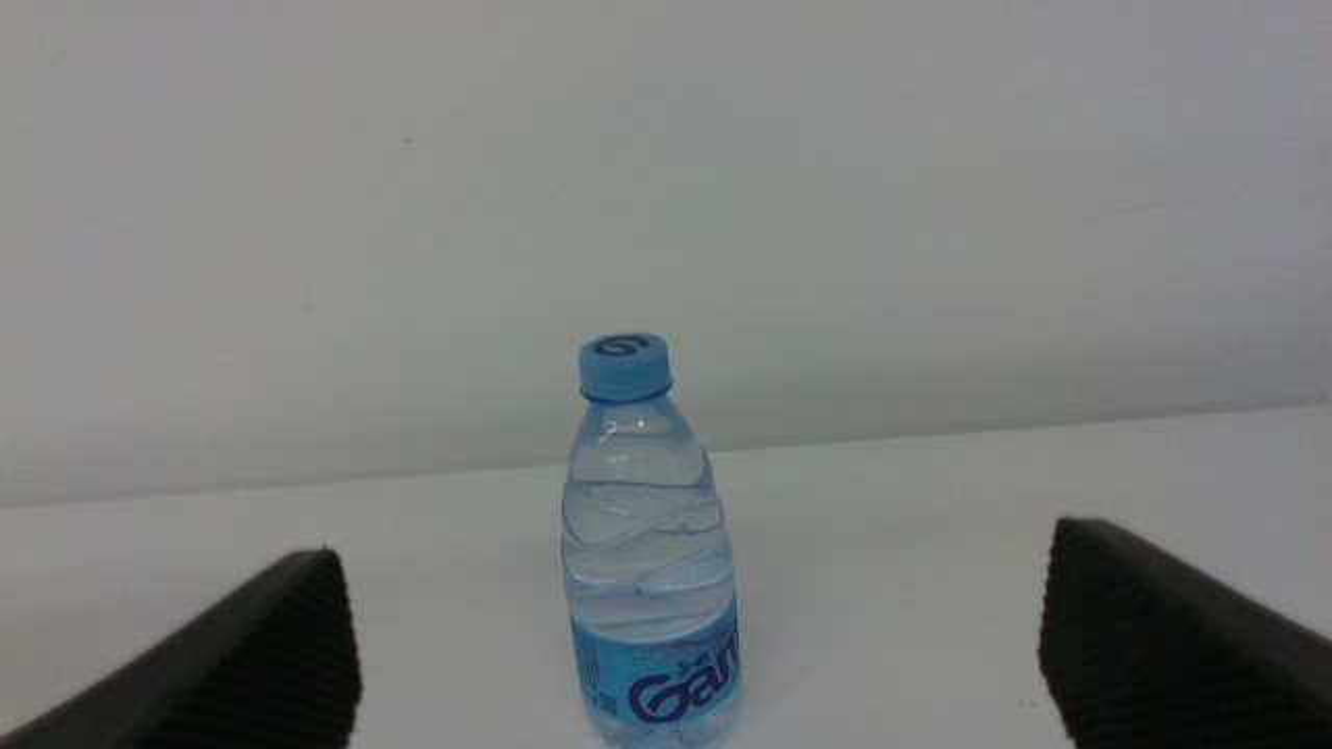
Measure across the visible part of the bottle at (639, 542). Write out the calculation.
Physical size ≈ 6.0 cm
Opposite edges: (562, 549), (728, 535)
Size in the image = √((728 - 562)² + (549 - 535)²) = 167 px
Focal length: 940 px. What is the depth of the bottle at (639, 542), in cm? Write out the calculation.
Depth = focal length · physical size / size in the image = 940 · 6.0 / 167 = 33.8 cm
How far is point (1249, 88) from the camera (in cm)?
57.0
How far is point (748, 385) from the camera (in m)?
0.638
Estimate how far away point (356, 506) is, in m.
0.569
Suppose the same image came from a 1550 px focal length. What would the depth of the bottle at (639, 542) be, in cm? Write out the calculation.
Depth = focal length · physical size / size in the image = 1550 · 6.0 / 167 = 55.7 cm
